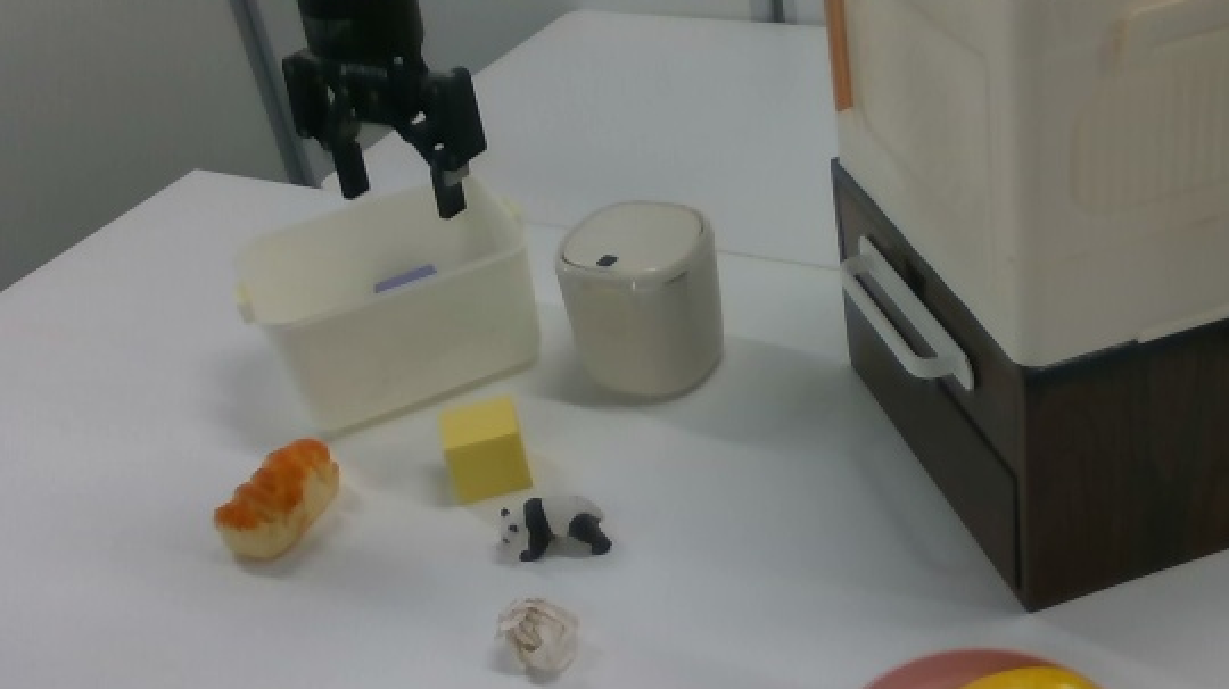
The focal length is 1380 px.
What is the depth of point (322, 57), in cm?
88.5
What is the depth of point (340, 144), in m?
0.965
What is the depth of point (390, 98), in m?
0.906
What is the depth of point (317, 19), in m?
0.869
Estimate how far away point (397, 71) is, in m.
0.895
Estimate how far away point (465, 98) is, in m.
0.901
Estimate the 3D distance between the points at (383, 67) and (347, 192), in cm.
11.8
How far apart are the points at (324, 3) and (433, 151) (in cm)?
11.5
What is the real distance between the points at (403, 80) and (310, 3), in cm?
7.4
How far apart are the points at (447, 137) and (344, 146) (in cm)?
10.9
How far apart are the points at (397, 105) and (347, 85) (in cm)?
3.8
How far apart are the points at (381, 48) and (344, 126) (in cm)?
8.9
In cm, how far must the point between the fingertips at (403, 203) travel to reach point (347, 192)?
4.4
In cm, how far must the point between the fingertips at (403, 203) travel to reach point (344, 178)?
4.6
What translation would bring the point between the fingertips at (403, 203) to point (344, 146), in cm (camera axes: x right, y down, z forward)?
-4.1, -4.0, -0.2
